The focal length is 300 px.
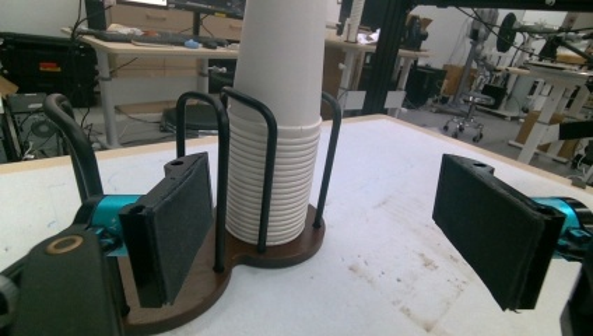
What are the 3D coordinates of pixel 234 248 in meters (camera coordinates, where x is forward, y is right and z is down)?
(0.248, -0.051, 0.066)

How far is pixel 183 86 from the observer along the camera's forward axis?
1.86 m

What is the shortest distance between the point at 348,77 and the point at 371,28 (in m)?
0.61

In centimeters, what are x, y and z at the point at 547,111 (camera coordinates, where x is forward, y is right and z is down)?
(220.2, 183.5, -41.3)

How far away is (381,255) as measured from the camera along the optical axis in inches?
11.09

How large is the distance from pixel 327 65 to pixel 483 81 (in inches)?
119.69

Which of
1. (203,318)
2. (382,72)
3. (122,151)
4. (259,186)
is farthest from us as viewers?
(382,72)

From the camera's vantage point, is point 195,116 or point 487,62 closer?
point 195,116

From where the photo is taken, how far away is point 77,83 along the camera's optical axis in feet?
7.23

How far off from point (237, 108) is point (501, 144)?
3448mm

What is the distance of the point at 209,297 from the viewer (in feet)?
0.67

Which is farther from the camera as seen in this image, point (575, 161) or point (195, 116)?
point (575, 161)

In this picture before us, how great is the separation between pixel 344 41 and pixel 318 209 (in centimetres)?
223.8

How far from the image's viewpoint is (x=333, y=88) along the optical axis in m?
2.83

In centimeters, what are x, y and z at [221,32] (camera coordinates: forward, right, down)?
(253.0, -62.8, -112.8)

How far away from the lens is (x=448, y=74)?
15.389ft

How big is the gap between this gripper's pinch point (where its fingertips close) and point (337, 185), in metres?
0.28

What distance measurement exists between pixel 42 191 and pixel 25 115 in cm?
146.4

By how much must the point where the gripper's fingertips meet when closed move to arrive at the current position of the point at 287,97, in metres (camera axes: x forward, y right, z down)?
(0.094, -0.016, -0.056)

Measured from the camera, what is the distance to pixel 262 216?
235 mm

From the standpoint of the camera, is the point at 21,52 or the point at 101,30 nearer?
the point at 101,30

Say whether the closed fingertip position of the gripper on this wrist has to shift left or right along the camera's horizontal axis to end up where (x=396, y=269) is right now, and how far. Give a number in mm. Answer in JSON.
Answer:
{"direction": "right", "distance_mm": 79}

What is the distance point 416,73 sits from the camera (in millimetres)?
3999

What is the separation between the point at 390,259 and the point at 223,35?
2.66 m

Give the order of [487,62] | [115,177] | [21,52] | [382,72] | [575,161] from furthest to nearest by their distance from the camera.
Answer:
[487,62]
[575,161]
[21,52]
[382,72]
[115,177]

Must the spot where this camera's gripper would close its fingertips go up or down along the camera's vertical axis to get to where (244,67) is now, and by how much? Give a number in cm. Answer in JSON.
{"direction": "up", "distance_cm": 7.6}

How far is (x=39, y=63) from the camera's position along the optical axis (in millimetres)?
2036
